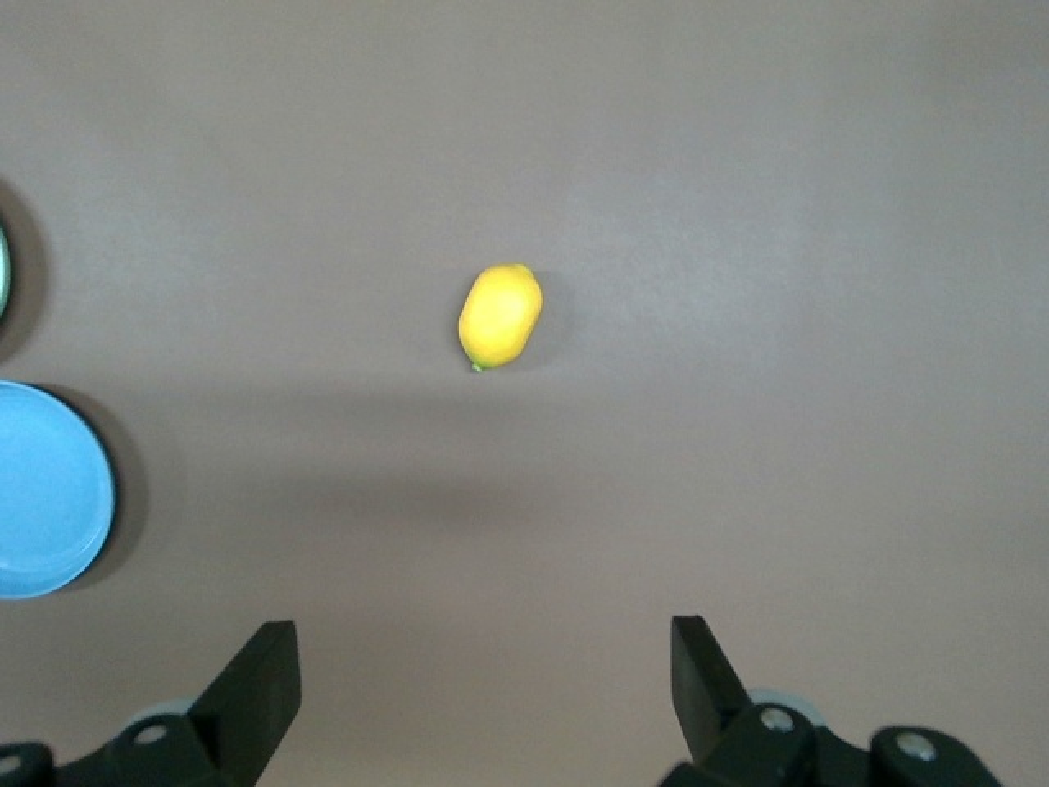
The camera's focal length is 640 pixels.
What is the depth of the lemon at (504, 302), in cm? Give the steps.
True size ≈ 9.3 cm
Opposite edges: (475, 369), (521, 265)
Size in pixels = √((521 - 475)² + (369 - 265)²) = 114 px
Distance from the camera = focal length · true size / size in pixels = 640 · 9.3 / 114 = 52.2 cm
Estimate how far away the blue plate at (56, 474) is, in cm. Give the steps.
True size ≈ 16.9 cm
Opposite edges: (57, 399), (57, 589)
Size in pixels = 589 - 399 = 190 px
Distance from the camera = focal length · true size / size in pixels = 640 · 16.9 / 190 = 56.9 cm
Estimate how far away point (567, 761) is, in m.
0.587
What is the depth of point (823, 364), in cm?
53.8
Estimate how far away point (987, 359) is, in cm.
53.1
